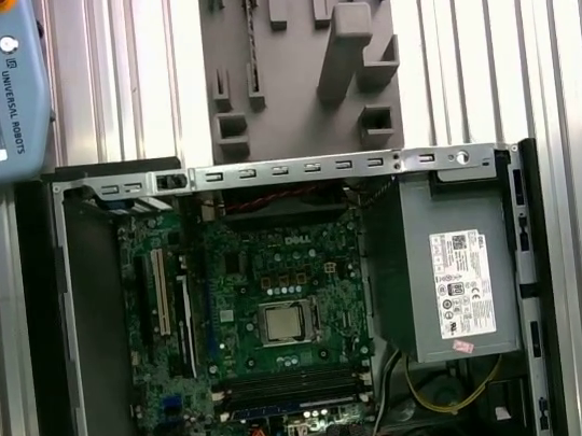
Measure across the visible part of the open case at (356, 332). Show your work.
True size ≈ 35.5 cm
Opposite edges: (32, 349), (552, 322)
Apparent size = sqrt((552 - 32)^2 + (349 - 322)^2) = 521 px
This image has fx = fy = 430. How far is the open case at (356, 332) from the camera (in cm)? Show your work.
Depth = focal length * true size / apparent size = 430 * 35.5 / 521 = 29.3 cm
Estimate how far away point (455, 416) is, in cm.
46.6
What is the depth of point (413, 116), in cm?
47.6
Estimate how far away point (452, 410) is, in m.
0.382
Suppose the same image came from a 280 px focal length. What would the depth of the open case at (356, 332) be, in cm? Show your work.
Depth = focal length * true size / apparent size = 280 * 35.5 / 521 = 19.1 cm
